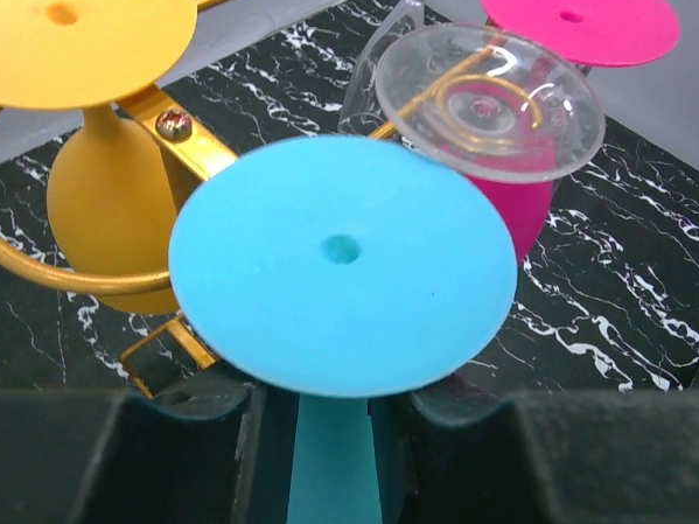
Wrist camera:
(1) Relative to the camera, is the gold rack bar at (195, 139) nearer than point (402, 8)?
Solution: Yes.
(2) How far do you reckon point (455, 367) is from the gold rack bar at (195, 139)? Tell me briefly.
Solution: Point (455, 367) and the gold rack bar at (195, 139) are 88 mm apart.
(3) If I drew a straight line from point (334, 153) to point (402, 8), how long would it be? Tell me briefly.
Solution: Going straight from point (334, 153) to point (402, 8) covers 242 mm.
